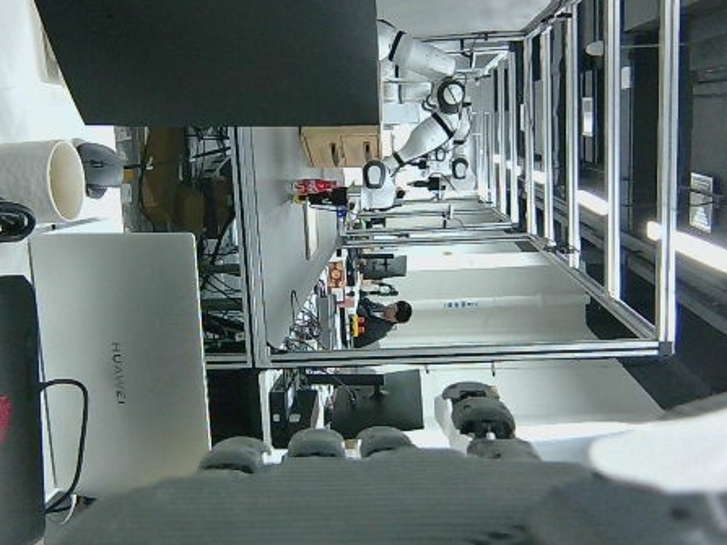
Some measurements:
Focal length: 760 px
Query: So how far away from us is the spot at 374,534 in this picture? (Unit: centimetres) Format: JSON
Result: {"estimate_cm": 8.7}
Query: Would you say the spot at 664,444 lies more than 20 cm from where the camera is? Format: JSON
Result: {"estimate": false}
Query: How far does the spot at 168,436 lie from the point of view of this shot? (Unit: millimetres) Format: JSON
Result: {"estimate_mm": 870}
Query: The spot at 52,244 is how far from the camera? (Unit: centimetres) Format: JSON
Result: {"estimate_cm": 83.5}
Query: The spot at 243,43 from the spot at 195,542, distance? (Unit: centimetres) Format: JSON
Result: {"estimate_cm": 68.2}
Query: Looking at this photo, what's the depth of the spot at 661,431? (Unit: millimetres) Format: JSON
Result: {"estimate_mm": 97}
